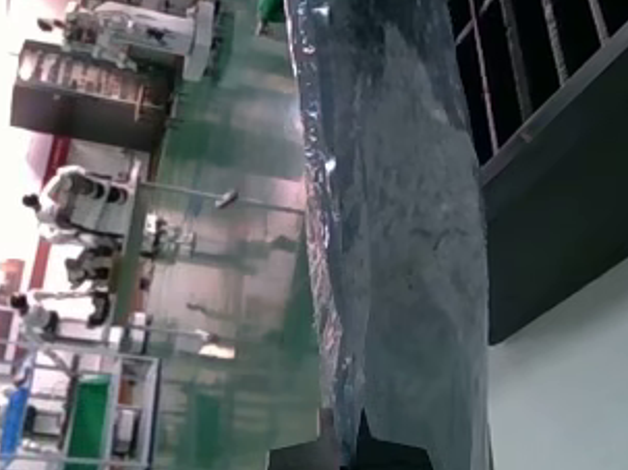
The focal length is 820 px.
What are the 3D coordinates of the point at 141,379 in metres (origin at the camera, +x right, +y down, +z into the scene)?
(-1.549, 1.289, 7.513)

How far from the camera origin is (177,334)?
22.179 ft

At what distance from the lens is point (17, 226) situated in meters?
8.750

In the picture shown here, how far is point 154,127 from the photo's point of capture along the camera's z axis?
899.6cm

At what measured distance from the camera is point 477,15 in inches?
23.81

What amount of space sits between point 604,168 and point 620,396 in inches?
7.46

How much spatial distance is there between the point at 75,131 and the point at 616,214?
29.714ft

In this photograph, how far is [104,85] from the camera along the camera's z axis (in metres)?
8.621

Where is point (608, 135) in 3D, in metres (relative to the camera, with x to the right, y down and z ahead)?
(0.163, -0.055, 0.446)

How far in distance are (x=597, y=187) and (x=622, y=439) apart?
0.623 feet

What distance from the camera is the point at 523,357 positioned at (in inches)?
27.62

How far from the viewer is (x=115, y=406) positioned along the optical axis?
687.3cm

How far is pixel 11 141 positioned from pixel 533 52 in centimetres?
930.5

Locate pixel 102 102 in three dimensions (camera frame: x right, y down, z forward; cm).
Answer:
(-228.6, -143.6, 868.9)

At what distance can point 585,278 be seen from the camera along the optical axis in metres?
0.623

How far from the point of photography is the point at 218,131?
668.8 centimetres
